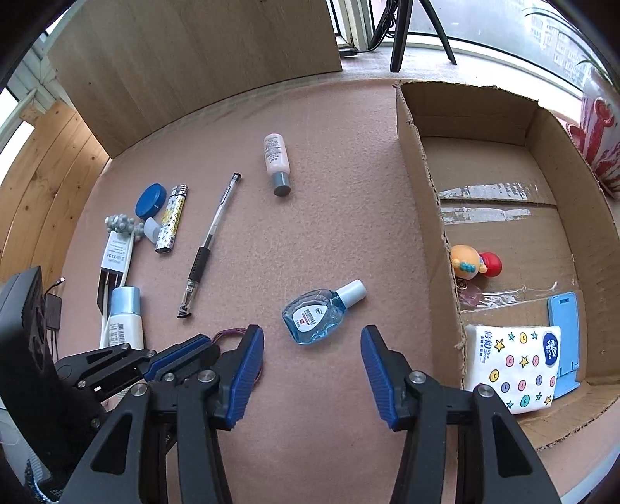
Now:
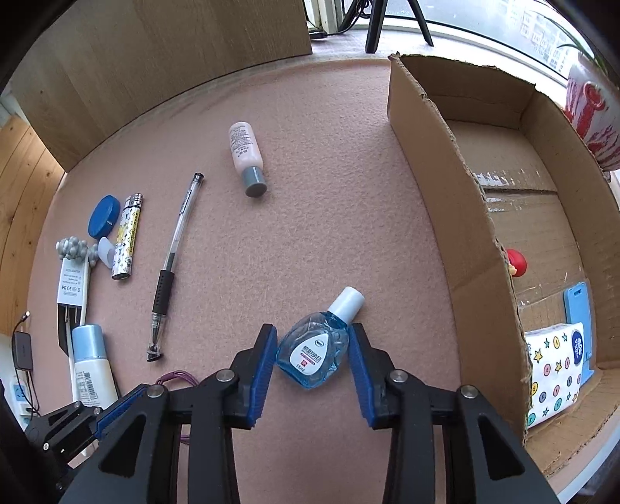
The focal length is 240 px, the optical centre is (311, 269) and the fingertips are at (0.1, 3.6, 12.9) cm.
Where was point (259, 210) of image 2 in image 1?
[283, 207]
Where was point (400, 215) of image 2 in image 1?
[395, 218]
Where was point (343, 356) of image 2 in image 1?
[335, 329]
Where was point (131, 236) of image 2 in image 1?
[176, 219]
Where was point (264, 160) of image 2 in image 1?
[291, 167]
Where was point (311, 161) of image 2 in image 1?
[329, 170]
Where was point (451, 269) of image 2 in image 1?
[429, 266]
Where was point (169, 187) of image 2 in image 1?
[212, 181]
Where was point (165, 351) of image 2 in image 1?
[194, 310]
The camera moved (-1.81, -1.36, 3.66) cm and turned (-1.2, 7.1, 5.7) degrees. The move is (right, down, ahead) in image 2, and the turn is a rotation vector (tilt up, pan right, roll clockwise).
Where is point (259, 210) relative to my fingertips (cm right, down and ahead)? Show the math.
Same point in image 1: (283, 207)
Lens distortion: small
Without the rotation = (283, 207) rotated by (1.2, -7.1, -5.7) degrees = (246, 205)
Shift in x = 246 − 259 = -13 px
Pixels from centre = 246 − 311 = -65 px
Depth = (focal length × move right − pixels from centre × move ahead) / shift = (240 × (-1.81) − (-65) × 3.66) / (-13) = (-434.4 − (-237.9)) / (-13) = -196.5 / (-13) = 15.1 cm
Right of the camera ≈ -3.4 cm
Down from the camera ≈ -3.8 cm
From the fingertips = (right, down, depth) − fingertips = (-3.4, -3.8, 15.1) − (0.1, 3.6, 12.9) = (-3.5, -7.4, 2.2) cm
Between the fingers? no
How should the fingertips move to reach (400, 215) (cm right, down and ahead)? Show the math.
Same point in image 1: (395, 218)
Lens distortion: small
Without the rotation = (395, 218) rotated by (1.2, -7.1, -5.7) degrees = (358, 208)
Shift in x = 358 − 400 = -42 px
Pixels from centre = 358 − 311 = 47 px
Depth = (focal length × move right − pixels from centre × move ahead) / shift = (240 × (-1.81) − 47 × 3.66) / (-42) = (-434.4 − 172.02) / (-42) = -606.42 / (-42) = 14.4 cm
Right of the camera ≈ 5.8 cm
Down from the camera ≈ -3.5 cm
From the fingertips = (right, down, depth) − fingertips = (5.8, -3.5, 14.4) − (0.1, 3.6, 12.9) = (5.7, -7.1, 1.5) cm
Between the fingers? no
